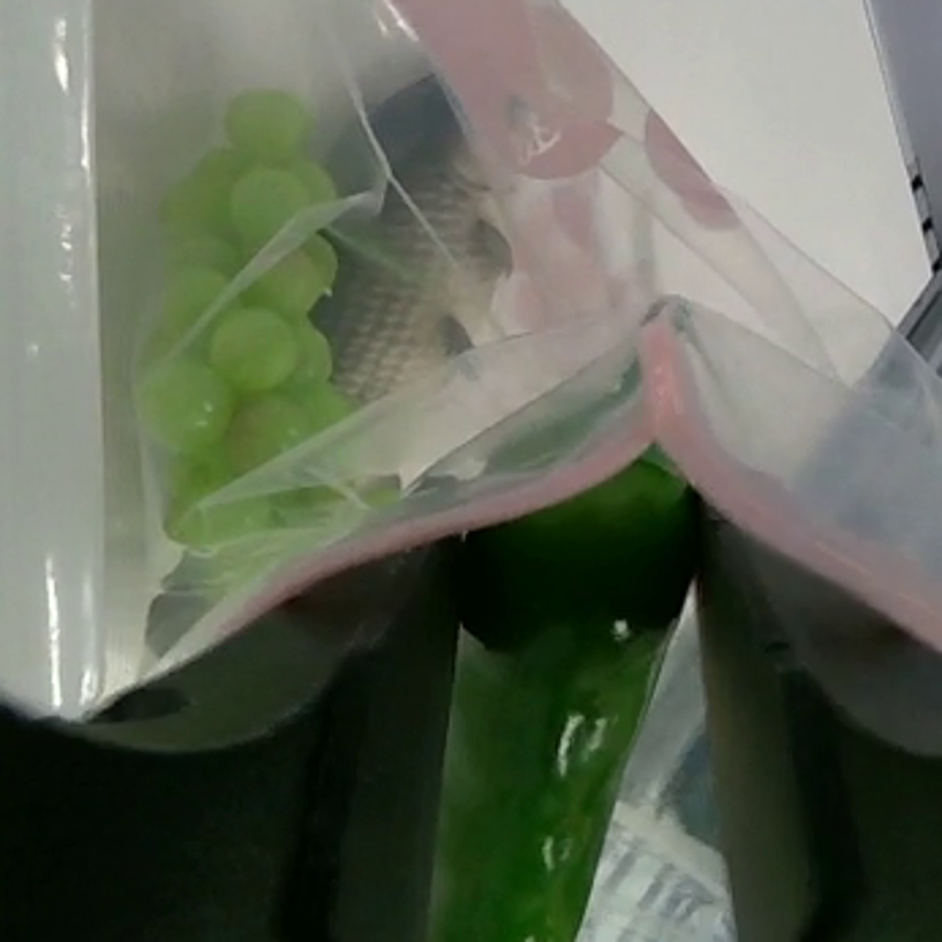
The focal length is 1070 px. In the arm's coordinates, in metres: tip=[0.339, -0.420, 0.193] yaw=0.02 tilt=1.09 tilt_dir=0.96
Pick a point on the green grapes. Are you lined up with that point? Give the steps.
Green grapes: pixel (254, 344)
Spot straight below the gripper: (67, 405)
Offset right in the image ≈ 0.036 m
Offset up in the image ≈ 0.015 m
Image right, in the arm's axes = (cos(yaw), sin(yaw)) = (cos(0.02), sin(0.02)) = (1.000, 0.020)
Image up, in the arm's axes = (-sin(yaw), cos(yaw)) = (-0.020, 1.000)
Move = offset right × image right + offset up × image up = 0.036 × (1.000, 0.020) + 0.015 × (-0.020, 1.000) = (0.036, 0.016) m
Goal = tip + move = (0.339, -0.420) + (0.036, 0.016) = (0.375, -0.404) m
Distance to move = √(0.036² + 0.016²) = 0.039 m
Lined up (within 0.02 m)? 0.039 ≥ 0.02, so no
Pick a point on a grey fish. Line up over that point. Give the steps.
Grey fish: pixel (390, 289)
Spot straight below the gripper: (67, 405)
Offset right in the image ≈ 0.098 m
Offset up in the image ≈ 0.030 m
Image right, in the arm's axes = (cos(yaw), sin(yaw)) = (cos(0.02), sin(0.02)) = (1.000, 0.020)
Image up, in the arm's axes = (-sin(yaw), cos(yaw)) = (-0.020, 1.000)
Move = offset right × image right + offset up × image up = 0.098 × (1.000, 0.020) + 0.030 × (-0.020, 1.000) = (0.097, 0.032) m
Goal = tip + move = (0.339, -0.420) + (0.097, 0.032) = (0.436, -0.388) m
Distance to move = √(0.097² + 0.032²) = 0.102 m
Lined up before the move (within 0.02 m)? 0.102 ≥ 0.02, so no
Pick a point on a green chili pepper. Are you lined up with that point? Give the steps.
Green chili pepper: pixel (526, 793)
Spot straight below the gripper: (67, 405)
Offset right in the image ≈ -0.025 m (measured parallel to the ground, though from here the point appears right of the landing spot)
Offset up in the image ≈ -0.029 m
Image right, in the arm's axes = (cos(yaw), sin(yaw)) = (cos(0.02), sin(0.02)) = (1.000, 0.020)
Image up, in the arm's axes = (-sin(yaw), cos(yaw)) = (-0.020, 1.000)
Move = offset right × image right + offset up × image up = -0.025 × (1.000, 0.020) + (-0.029) × (-0.020, 1.000) = (-0.024, -0.030) m
Goal = tip + move = (0.339, -0.420) + (-0.024, -0.030) = (0.315, -0.450) m
Distance to move = √((-0.024)² + (-0.030)²) = 0.038 m
Lined up (within 0.02 m)? 0.038 ≥ 0.02, so no
